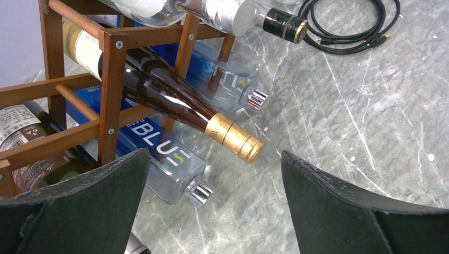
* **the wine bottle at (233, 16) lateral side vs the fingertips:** right
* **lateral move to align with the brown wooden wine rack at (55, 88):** 219 mm left
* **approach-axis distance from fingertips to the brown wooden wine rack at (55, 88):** 148 mm
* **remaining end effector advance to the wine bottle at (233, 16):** 107 mm
